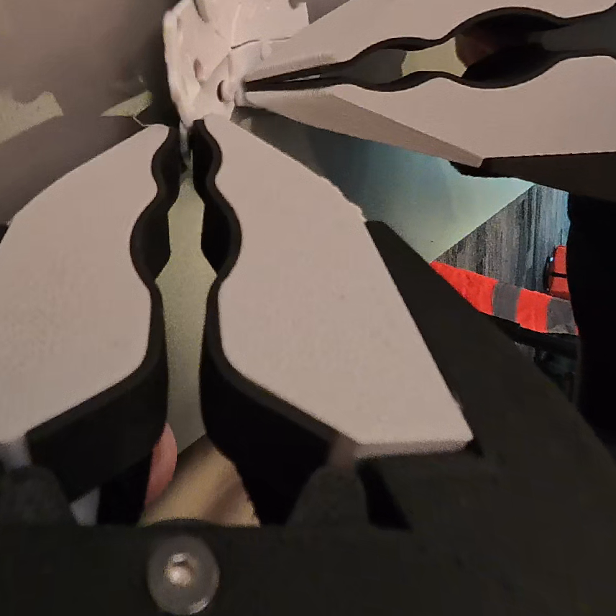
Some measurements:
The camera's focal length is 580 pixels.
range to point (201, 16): 13.2 centimeters
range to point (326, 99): 14.9 centimeters
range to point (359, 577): 5.7 centimeters
